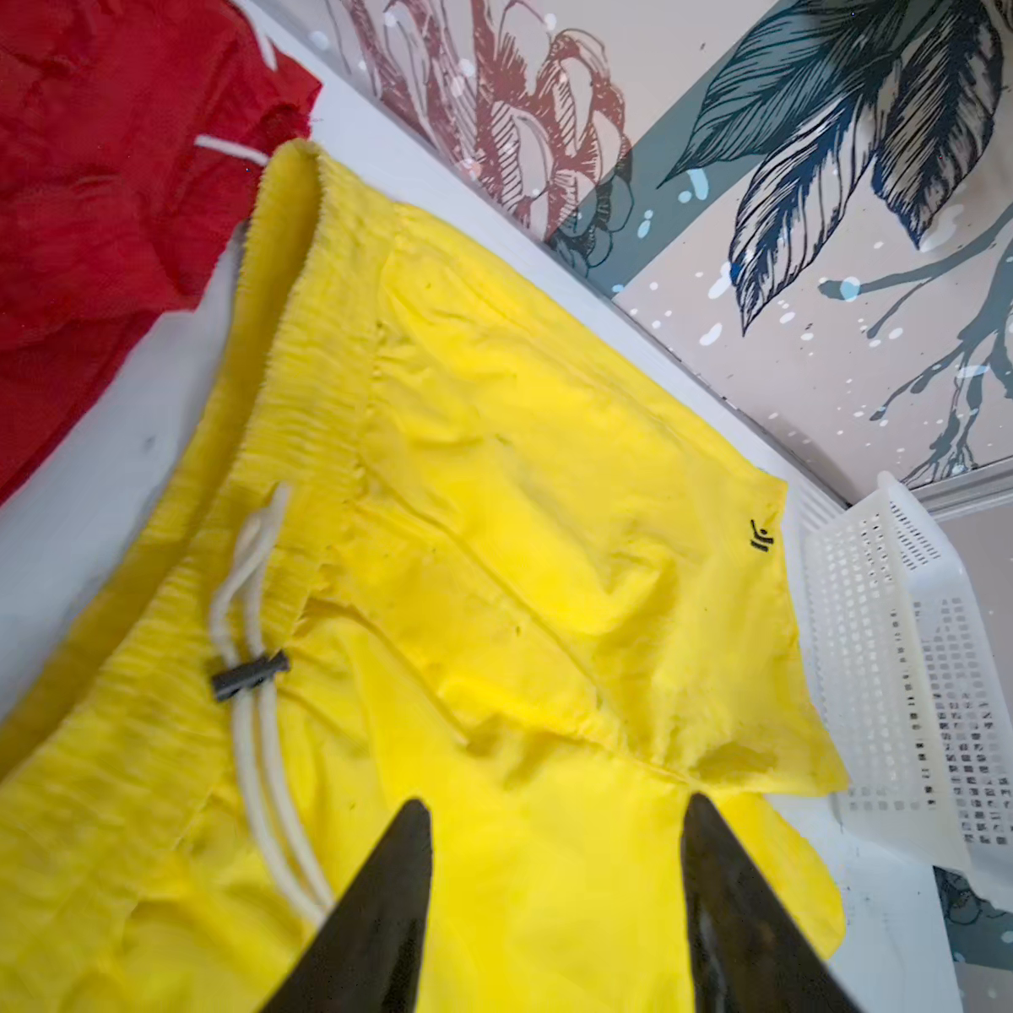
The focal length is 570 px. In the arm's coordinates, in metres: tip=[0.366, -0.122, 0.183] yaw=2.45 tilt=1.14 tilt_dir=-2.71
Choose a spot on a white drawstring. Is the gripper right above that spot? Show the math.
White drawstring: pixel (255, 761)
Going straight down, the gripper lands at: (254, 824)
Error right in the image ≈ -0.003 m
Error up in the image ≈ 0.017 m
Image right, in the arm's axes = (cos(yaw), sin(yaw)) = (cos(2.45), sin(2.45)) = (-0.770, 0.638)
Image up, in the arm's axes = (-sin(yaw), cos(yaw)) = (-0.638, -0.770)
Move = error right × image right + error up × image up = -0.003 × (-0.770, 0.638) + 0.017 × (-0.638, -0.770) = (-0.009, -0.015) m
Goal = tip + move = (0.366, -0.122) + (-0.009, -0.015) = (0.357, -0.137) m
Length of the move = √((-0.009)² + (-0.015)²) = 0.017 m
Lined up (within 0.02 m)? 0.017 < 0.02, so yes
